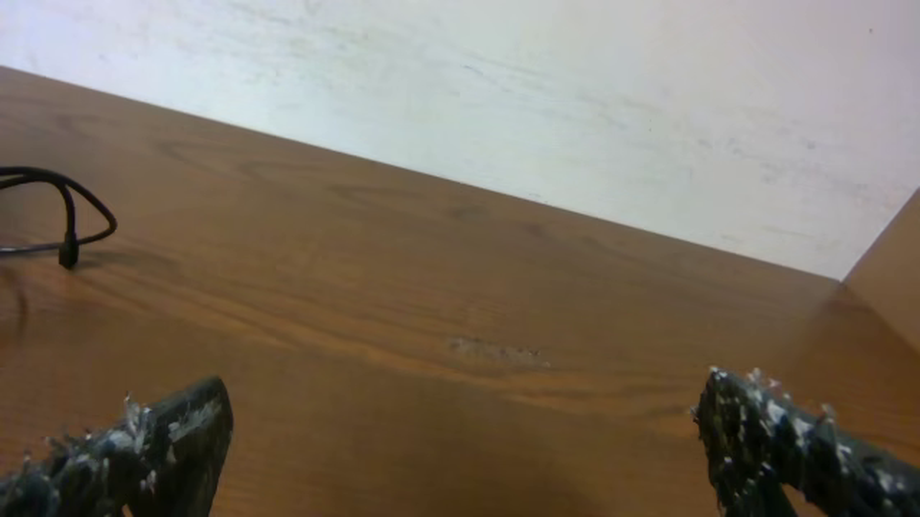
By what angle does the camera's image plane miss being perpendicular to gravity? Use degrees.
58
